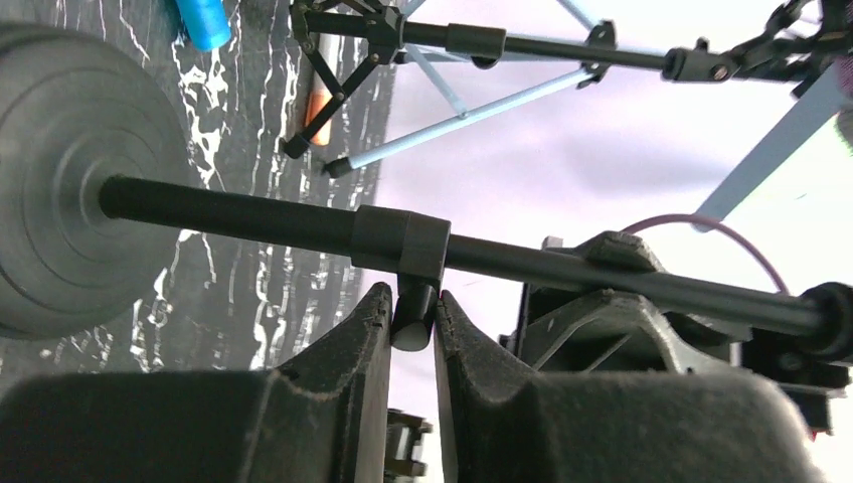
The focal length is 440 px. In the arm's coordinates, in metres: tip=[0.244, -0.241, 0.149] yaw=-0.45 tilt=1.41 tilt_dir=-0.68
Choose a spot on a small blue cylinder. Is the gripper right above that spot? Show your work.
Small blue cylinder: at (205, 39)
Where the gripper would land: (411, 297)
Gap right in the image ≈ 0.115 m (measured in the arm's xy plane; from this camera angle, the point appears left of the landing spot)
Gap up in the image ≈ -0.003 m
Image right, in the arm's axes = (cos(yaw), sin(yaw)) = (cos(-0.45), sin(-0.45)) = (0.900, -0.435)
Image up, in the arm's axes = (-sin(yaw), cos(yaw)) = (0.435, 0.900)
Move = gap right × image right + gap up × image up = 0.115 × (0.900, -0.435) + (-0.003) × (0.435, 0.900) = (0.102, -0.053) m
Goal = tip + move = (0.244, -0.241) + (0.102, -0.053) = (0.346, -0.294) m
Length of the move = √(0.102² + (-0.053)²) = 0.115 m
Lined up (within 0.02 m)? 0.115 ≥ 0.02, so no
